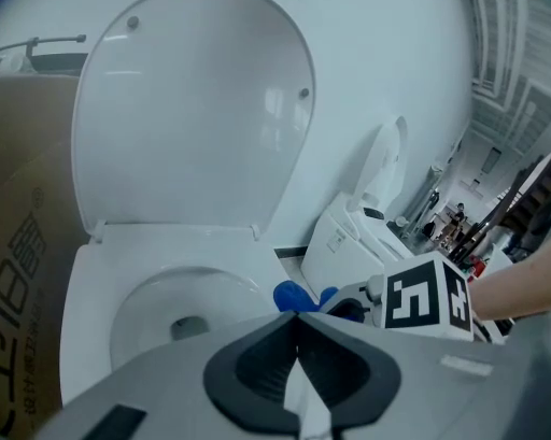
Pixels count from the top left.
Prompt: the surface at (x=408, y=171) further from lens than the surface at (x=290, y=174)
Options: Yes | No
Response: Yes

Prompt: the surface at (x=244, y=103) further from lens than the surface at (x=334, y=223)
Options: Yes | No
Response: No

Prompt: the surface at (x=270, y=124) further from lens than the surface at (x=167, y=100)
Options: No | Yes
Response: Yes

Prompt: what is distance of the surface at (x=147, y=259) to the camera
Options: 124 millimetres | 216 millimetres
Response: 216 millimetres

